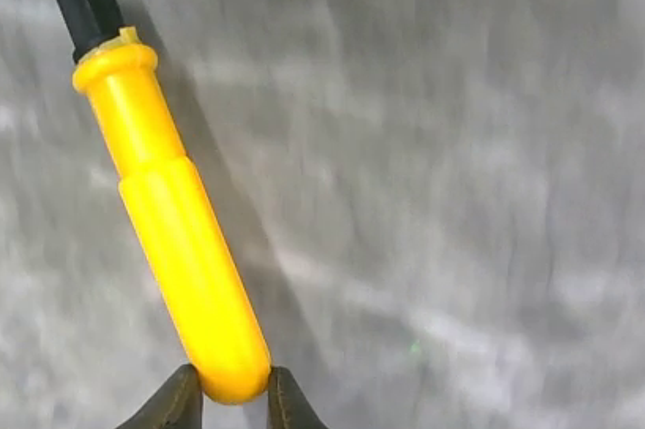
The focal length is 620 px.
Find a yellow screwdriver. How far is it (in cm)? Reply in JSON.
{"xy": [164, 194], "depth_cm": 13.0}
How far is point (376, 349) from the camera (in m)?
0.17
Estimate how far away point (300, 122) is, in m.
0.15
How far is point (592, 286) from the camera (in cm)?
16.0
